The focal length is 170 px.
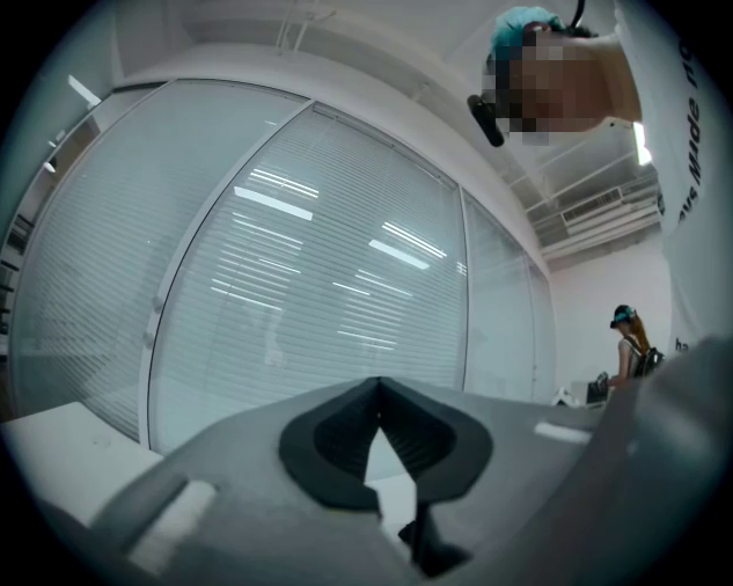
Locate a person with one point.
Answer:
(630, 346)

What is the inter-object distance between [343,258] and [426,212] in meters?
0.65

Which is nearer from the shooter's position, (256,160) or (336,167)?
(256,160)

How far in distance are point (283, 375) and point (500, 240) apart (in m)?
2.00

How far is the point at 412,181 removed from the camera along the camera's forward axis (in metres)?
0.99

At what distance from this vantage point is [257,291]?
0.50m

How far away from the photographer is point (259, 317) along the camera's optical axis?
487 millimetres

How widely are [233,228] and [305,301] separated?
1.190 ft

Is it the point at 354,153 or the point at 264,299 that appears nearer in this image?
the point at 264,299

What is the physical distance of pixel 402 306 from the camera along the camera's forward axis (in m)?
0.73

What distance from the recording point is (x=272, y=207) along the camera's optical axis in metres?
0.57

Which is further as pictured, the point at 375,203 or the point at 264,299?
the point at 375,203

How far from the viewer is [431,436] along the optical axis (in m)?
0.06

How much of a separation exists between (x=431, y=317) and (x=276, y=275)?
67.5 cm

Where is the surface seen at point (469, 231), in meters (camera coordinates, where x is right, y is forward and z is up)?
(0.780, 1.173, 0.470)

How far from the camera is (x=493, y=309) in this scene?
1.09 meters

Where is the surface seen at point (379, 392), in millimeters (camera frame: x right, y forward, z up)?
(8, 97, -60)

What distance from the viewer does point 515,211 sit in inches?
78.55
